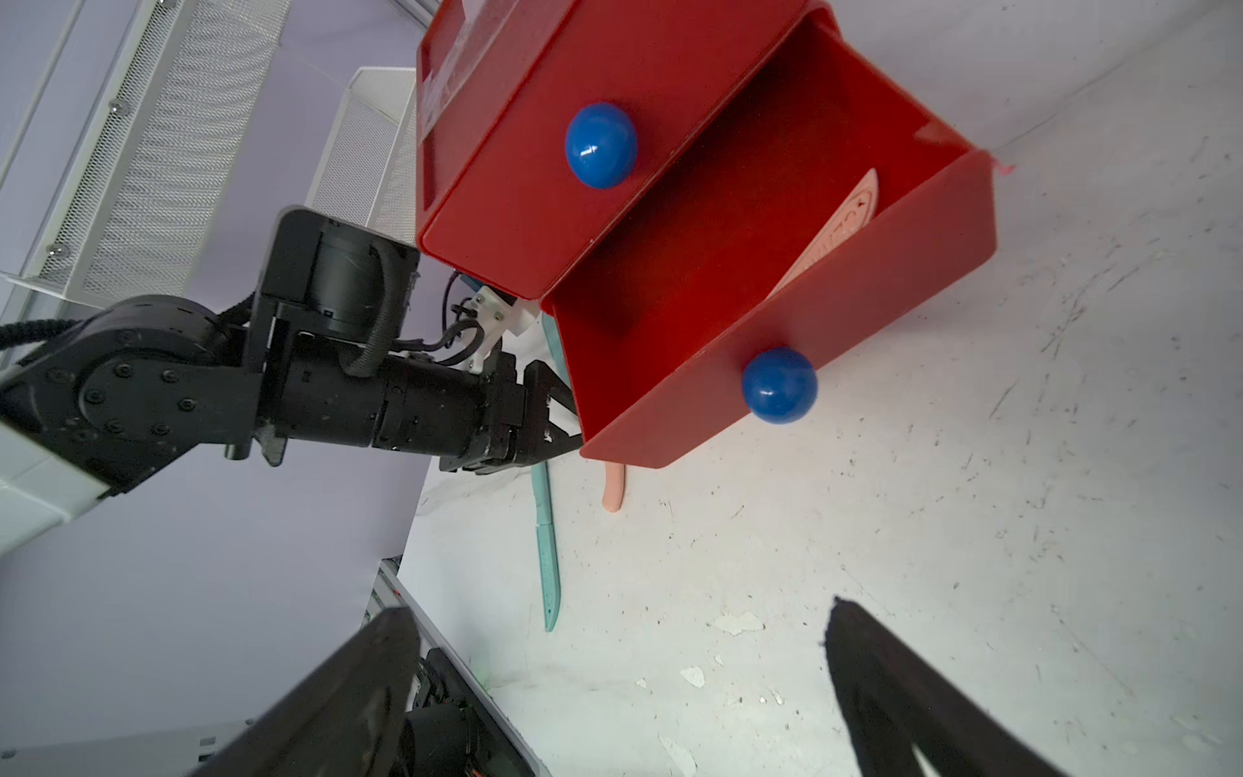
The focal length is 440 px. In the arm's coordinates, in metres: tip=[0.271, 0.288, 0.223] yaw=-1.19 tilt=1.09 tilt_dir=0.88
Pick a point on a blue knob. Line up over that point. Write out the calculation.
Blue knob: at (602, 138)
Going straight down, the gripper lands at: (879, 610)
Gap right in the image ~ -0.015 m
Gap up in the image ~ 0.162 m
Image right, in the arm's axes = (cos(yaw), sin(yaw)) = (cos(-1.19), sin(-1.19)) = (0.372, -0.928)
Image up, in the arm's axes = (-sin(yaw), cos(yaw)) = (0.928, 0.372)
Move = gap right * image right + gap up * image up = -0.015 * (0.372, -0.928) + 0.162 * (0.928, 0.372) = (0.145, 0.074) m
New position = tip + move = (0.271, 0.288) + (0.145, 0.074) = (0.416, 0.362) m
Distance to move = sqrt(0.145**2 + 0.074**2) = 0.163 m
Already lined up (within 0.02 m)? 0.163 >= 0.02, so no
